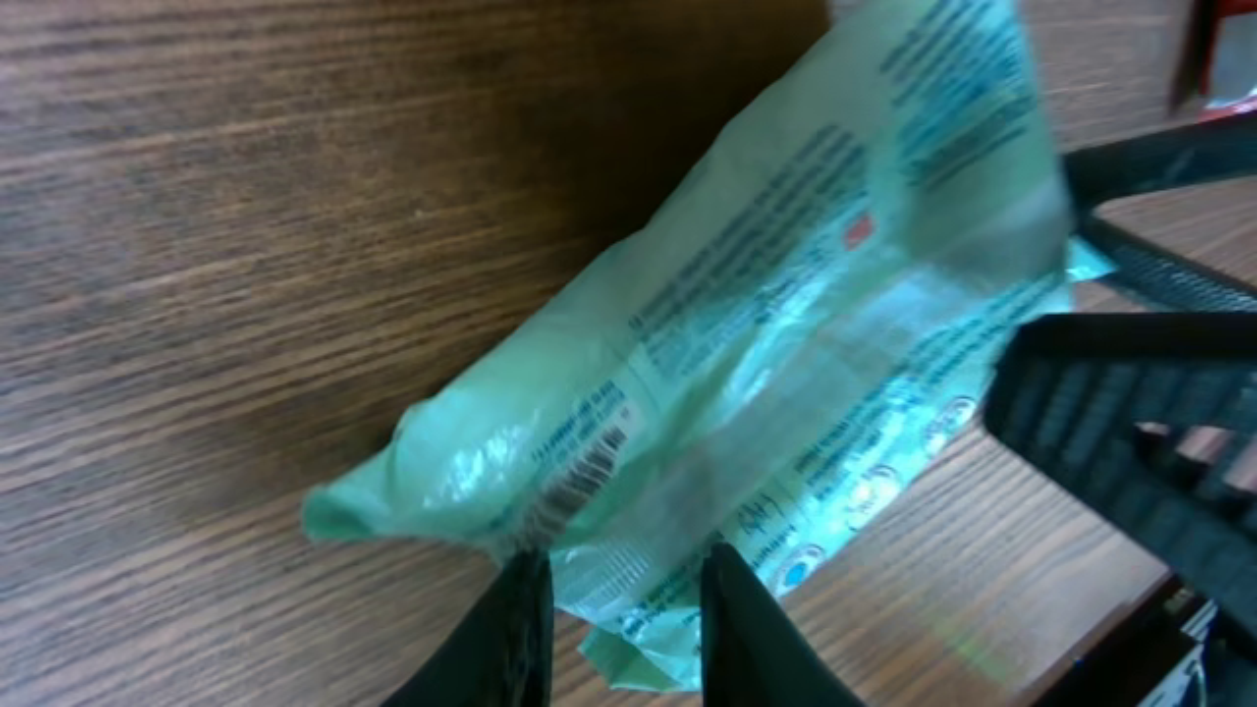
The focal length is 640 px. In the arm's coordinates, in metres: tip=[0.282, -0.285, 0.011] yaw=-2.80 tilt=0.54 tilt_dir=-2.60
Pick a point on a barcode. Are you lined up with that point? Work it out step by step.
Barcode: pixel (570, 491)
Where the gripper would land: (619, 574)
Gap right in the image ≈ -0.006 m
Gap up in the image ≈ 0.013 m
Image right, in the arm's axes = (cos(yaw), sin(yaw)) = (cos(-2.80), sin(-2.80)) = (-0.942, -0.335)
Image up, in the arm's axes = (-sin(yaw), cos(yaw)) = (0.335, -0.942)
Move = gap right × image right + gap up × image up = -0.006 × (-0.942, -0.335) + 0.013 × (0.335, -0.942) = (0.010, -0.010) m
Goal = tip + move = (0.282, -0.285) + (0.010, -0.010) = (0.292, -0.295) m
Length of the move = √(0.010² + (-0.010)²) = 0.014 m
Lined up (within 0.02 m)? 0.014 < 0.02, so yes
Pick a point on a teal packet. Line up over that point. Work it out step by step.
Teal packet: pixel (739, 381)
Where the gripper would land: (619, 574)
Gap right in the image ≈ 0.021 m
Gap up in the image ≈ 0.026 m
Image right, in the arm's axes = (cos(yaw), sin(yaw)) = (cos(-2.80), sin(-2.80)) = (-0.942, -0.335)
Image up, in the arm's axes = (-sin(yaw), cos(yaw)) = (0.335, -0.942)
Move = gap right × image right + gap up × image up = 0.021 × (-0.942, -0.335) + 0.026 × (0.335, -0.942) = (-0.011, -0.032) m
Goal = tip + move = (0.282, -0.285) + (-0.011, -0.032) = (0.271, -0.317) m
Length of the move = √((-0.011)² + (-0.032)²) = 0.034 m
Lined up before the move (within 0.02 m)? 0.034 ≥ 0.02, so no
